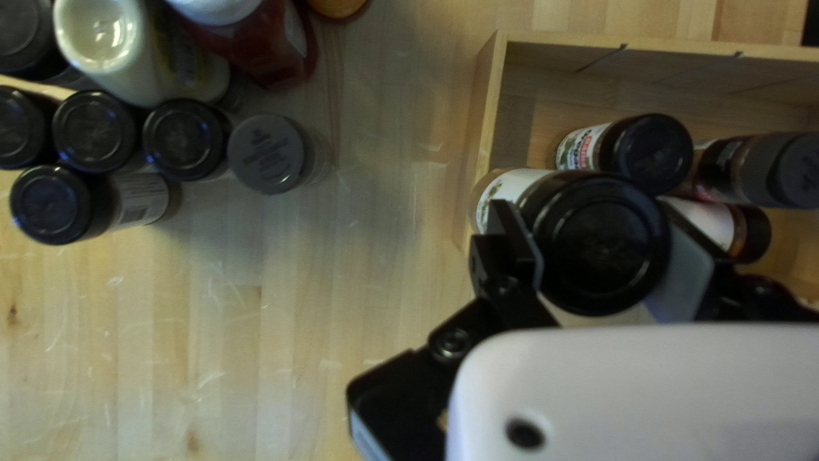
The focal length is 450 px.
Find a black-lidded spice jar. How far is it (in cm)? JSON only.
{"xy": [27, 111], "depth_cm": 23.5}
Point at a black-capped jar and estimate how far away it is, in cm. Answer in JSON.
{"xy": [72, 205], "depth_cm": 23.8}
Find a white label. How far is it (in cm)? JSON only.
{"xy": [578, 144], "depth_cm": 29.0}
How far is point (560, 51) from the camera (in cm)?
28.7
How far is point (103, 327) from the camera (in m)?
0.358
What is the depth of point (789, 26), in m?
0.348
